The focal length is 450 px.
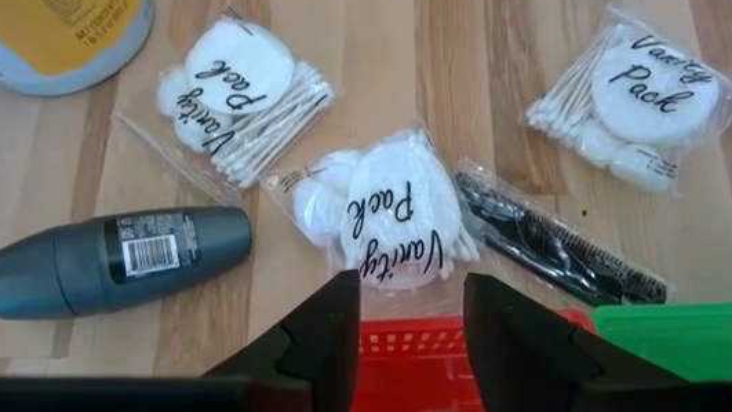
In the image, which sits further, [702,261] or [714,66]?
[714,66]

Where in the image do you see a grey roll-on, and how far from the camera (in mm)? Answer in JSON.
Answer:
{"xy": [115, 256], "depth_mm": 202}

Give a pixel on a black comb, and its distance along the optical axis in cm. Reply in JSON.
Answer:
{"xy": [557, 243], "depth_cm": 23.7}

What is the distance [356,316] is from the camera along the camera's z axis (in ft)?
0.291

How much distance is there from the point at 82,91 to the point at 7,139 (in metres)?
0.049

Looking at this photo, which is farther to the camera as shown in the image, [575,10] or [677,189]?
[575,10]

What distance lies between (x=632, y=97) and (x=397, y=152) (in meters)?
0.127

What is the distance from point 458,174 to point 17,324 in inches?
9.61

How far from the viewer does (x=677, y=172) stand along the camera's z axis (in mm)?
249

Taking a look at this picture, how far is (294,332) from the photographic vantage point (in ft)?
0.234

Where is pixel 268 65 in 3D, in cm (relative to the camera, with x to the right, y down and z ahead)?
(-5.4, -7.8, 24.8)

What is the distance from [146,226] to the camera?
21.1 centimetres

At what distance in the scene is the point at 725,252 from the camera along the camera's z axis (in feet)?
0.771

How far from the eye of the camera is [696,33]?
0.275 metres

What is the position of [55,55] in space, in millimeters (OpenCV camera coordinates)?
(-164, -79, 236)

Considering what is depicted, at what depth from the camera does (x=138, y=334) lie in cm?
22.7

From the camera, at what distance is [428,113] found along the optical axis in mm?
261

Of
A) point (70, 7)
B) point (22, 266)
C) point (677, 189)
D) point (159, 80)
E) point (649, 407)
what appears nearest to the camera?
point (649, 407)

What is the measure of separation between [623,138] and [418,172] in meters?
0.110
